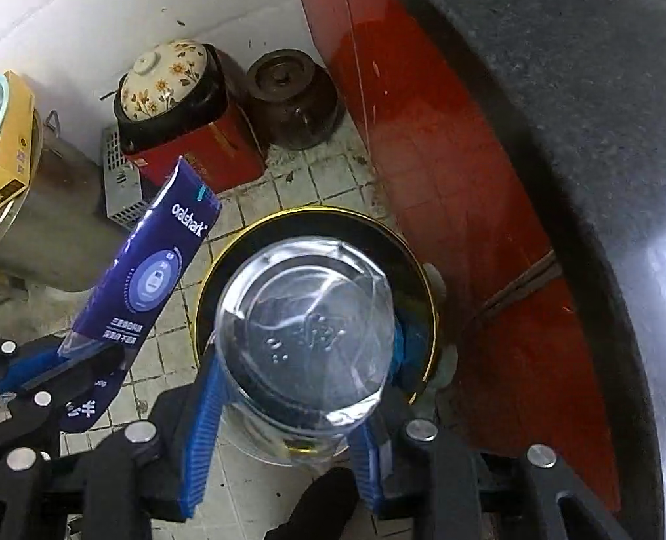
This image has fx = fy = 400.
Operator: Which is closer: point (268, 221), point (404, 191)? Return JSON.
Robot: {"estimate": "point (268, 221)"}
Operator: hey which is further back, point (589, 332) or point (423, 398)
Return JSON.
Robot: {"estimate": "point (423, 398)"}
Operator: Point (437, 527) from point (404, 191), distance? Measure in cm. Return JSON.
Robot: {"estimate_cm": 56.6}
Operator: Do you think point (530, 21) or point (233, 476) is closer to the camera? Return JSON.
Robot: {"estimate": "point (530, 21)"}
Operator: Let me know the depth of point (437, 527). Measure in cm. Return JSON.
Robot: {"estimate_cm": 5.6}
